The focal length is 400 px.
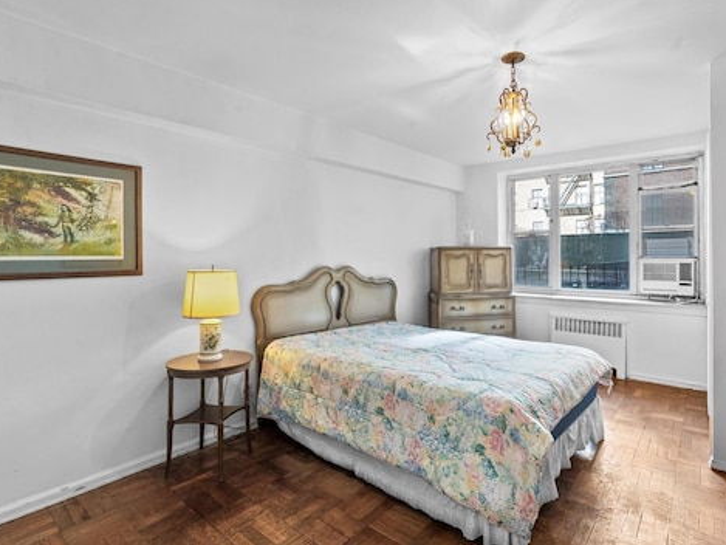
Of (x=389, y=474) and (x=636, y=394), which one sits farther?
(x=636, y=394)

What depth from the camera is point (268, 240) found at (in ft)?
11.3

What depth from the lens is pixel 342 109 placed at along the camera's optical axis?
3.27 m

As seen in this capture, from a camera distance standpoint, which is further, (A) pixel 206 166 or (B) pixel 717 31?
(A) pixel 206 166

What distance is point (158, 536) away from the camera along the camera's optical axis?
209 cm

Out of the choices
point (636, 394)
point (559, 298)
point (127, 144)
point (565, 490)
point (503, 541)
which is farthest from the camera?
point (559, 298)

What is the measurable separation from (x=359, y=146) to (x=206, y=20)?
1.90 meters

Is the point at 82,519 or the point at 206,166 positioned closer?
the point at 82,519

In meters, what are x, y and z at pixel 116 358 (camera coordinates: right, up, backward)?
(-1.50, -0.53, -2.69)

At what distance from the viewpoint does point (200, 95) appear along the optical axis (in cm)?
281

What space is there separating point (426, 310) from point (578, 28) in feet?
11.4

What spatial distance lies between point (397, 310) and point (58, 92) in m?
3.32

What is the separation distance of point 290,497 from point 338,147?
2.76m

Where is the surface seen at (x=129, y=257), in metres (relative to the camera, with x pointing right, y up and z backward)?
(-1.45, 0.09, -2.73)

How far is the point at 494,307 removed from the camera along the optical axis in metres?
4.53

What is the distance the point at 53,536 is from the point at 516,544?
2.23m

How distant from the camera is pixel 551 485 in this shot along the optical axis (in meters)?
1.97

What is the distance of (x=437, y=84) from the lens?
2713mm

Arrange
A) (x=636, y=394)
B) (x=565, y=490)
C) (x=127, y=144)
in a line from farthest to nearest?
(x=636, y=394) > (x=127, y=144) > (x=565, y=490)

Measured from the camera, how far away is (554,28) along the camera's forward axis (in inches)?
76.6

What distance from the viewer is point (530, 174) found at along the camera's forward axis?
4903 millimetres

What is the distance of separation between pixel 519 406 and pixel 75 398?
2499mm

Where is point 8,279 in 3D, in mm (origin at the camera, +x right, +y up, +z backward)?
(-1824, -35, -2334)
